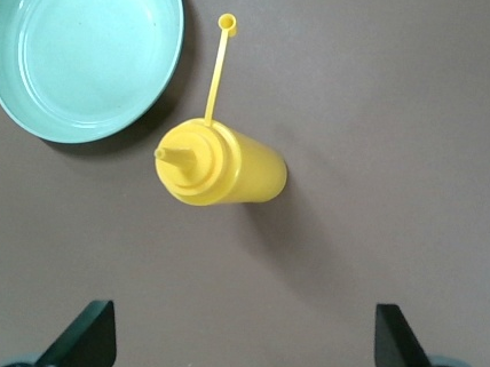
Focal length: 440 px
Where does the mint-green plate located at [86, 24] sit, left or right, with respect to the gripper? -> left
How far forward must the end effector still travel before its fingertips come level with the mint-green plate? Give it in centimeters. Roughly is fine. -> 27 centimeters
In this wrist-cam shot, is the yellow plastic squeeze bottle on the left or the right side of the fingers? -> left
What's the along-axis gap between the gripper tips and the yellow plastic squeeze bottle? Give it in centimeters. Roughly is fine. -> 6 centimeters
Is the mint-green plate higher or lower than the gripper's aim point in the wrist camera, and by what distance? Give it in centimeters. Roughly is fine. -> up: 15 centimeters
